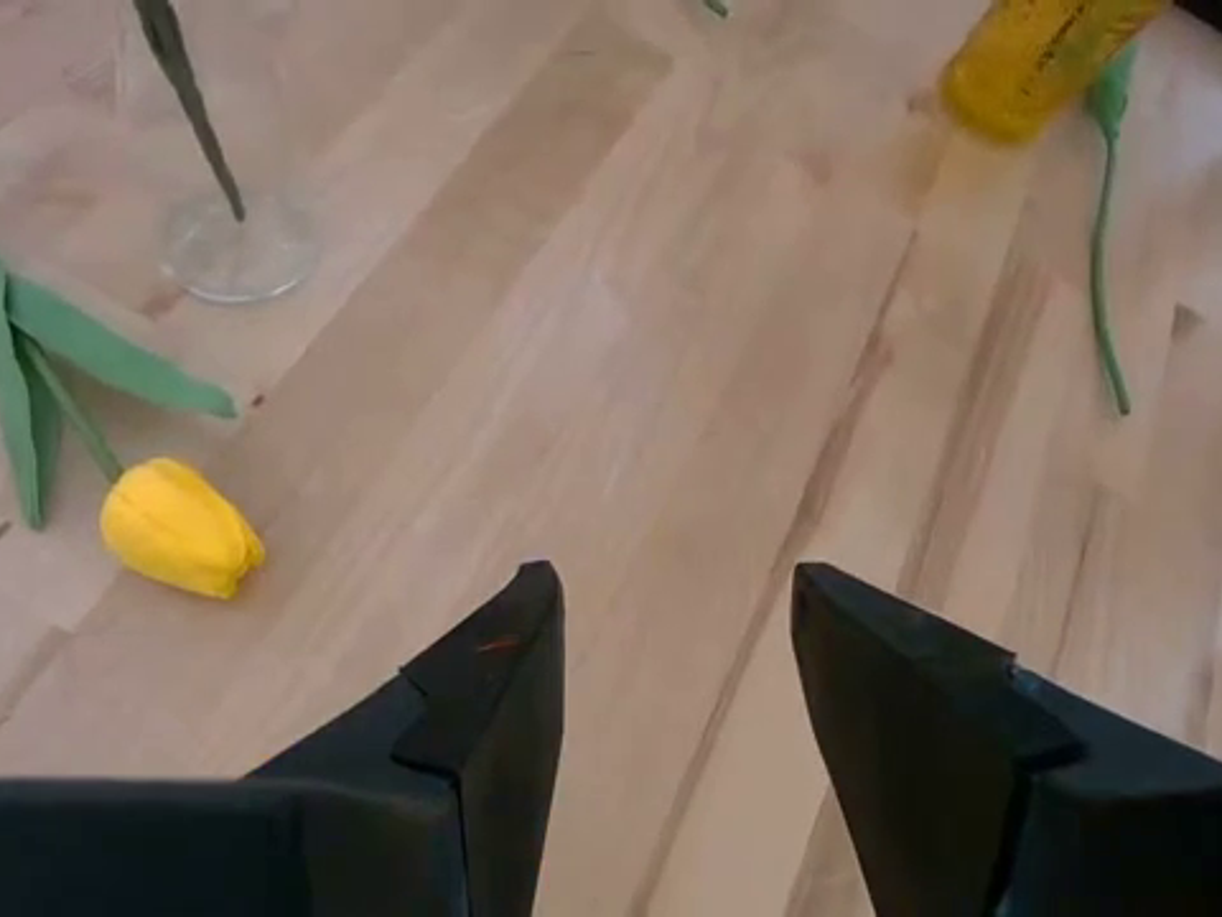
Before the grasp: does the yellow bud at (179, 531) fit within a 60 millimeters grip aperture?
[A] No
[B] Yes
[B] Yes
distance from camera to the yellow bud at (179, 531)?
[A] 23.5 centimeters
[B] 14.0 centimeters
[A] 23.5 centimeters
